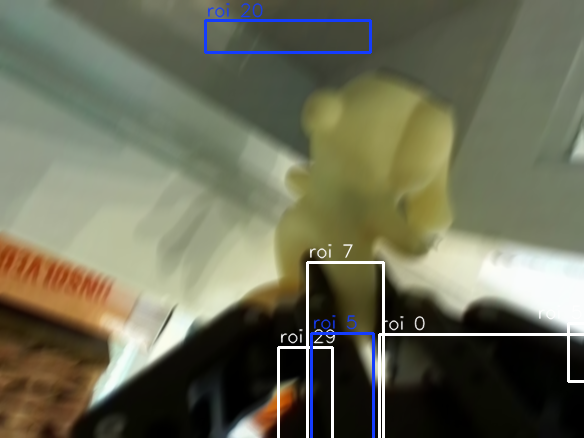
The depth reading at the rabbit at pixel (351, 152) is 13.8 cm.
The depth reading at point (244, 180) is 23.6 cm.
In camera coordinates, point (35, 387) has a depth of 29.2 cm.
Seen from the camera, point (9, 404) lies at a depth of 28.4 cm.
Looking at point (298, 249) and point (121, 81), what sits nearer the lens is point (298, 249).
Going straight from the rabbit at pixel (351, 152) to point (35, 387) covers 28.1 cm.
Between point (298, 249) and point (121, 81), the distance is 13.0 cm.
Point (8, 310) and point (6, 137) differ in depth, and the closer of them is point (6, 137).
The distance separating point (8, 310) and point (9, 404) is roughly 6.1 cm.
